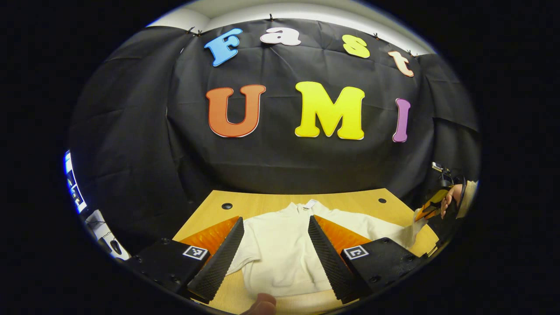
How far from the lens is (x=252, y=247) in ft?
1.176

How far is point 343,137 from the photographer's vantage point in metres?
0.609

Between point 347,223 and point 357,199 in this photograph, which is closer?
point 347,223

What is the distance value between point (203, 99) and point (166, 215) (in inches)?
32.28

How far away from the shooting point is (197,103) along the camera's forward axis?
598mm

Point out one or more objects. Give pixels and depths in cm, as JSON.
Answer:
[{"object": "wooden counter", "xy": [350, 201], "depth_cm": 61.6}, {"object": "cream garment", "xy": [280, 249], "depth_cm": 36.2}]

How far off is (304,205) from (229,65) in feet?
2.939

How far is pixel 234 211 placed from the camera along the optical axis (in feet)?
1.836

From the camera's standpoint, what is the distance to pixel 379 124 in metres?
0.577

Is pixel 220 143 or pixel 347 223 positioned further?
pixel 220 143

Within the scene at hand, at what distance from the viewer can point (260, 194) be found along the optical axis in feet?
2.389

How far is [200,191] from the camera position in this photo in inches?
30.11

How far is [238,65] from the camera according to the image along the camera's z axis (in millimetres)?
545

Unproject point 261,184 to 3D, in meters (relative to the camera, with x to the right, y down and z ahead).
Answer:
(-0.089, 0.143, 0.711)

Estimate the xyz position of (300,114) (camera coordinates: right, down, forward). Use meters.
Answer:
(0.097, -0.235, 0.598)

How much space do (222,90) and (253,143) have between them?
35.7cm

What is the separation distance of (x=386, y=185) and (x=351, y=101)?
61.4cm
